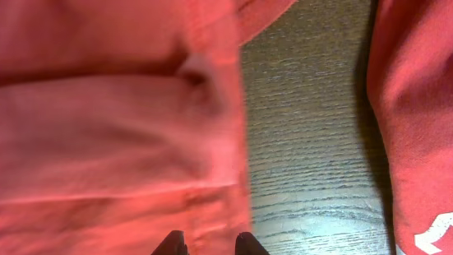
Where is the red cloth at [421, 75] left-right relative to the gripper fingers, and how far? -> Right by 9.7cm
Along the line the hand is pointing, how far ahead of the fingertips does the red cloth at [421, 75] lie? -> 5.4cm
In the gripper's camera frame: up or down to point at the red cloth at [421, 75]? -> Up
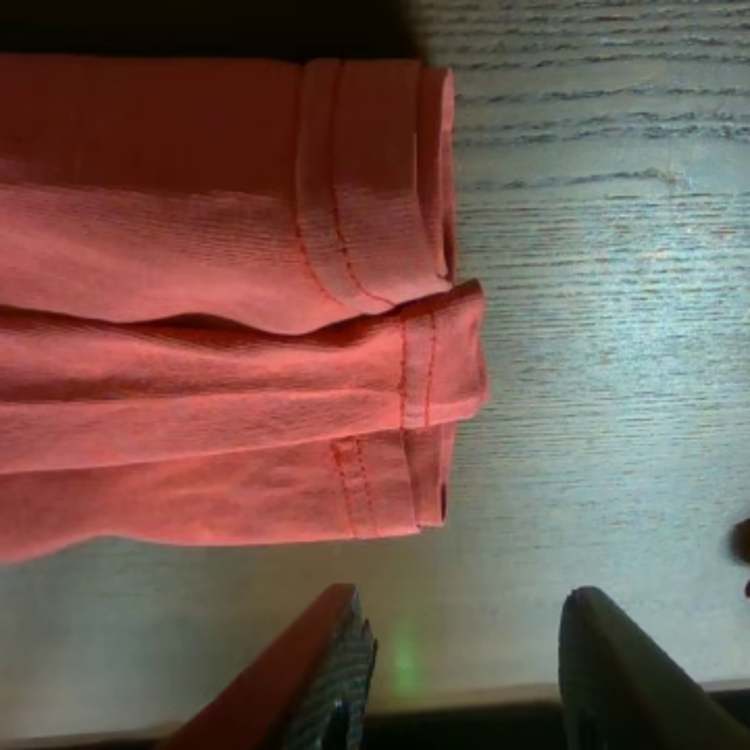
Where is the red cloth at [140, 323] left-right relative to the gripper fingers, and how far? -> Left by 6.3cm
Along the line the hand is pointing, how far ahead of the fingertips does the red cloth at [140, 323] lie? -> 5.3cm
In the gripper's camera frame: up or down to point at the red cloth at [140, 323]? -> Up
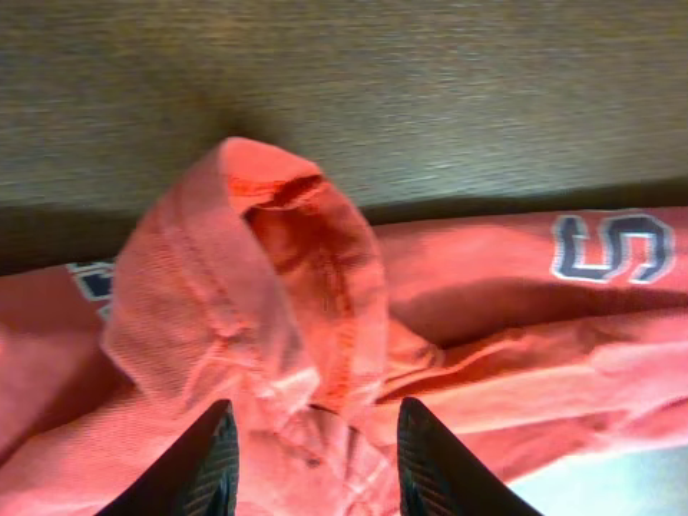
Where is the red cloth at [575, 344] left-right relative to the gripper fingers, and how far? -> Right by 9.9cm
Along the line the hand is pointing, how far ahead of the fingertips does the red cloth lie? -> 7.5cm
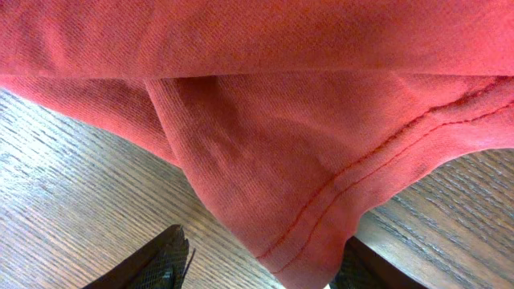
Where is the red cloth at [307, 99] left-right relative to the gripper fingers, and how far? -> Right by 1.7cm
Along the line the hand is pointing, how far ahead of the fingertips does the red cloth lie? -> 1.0cm
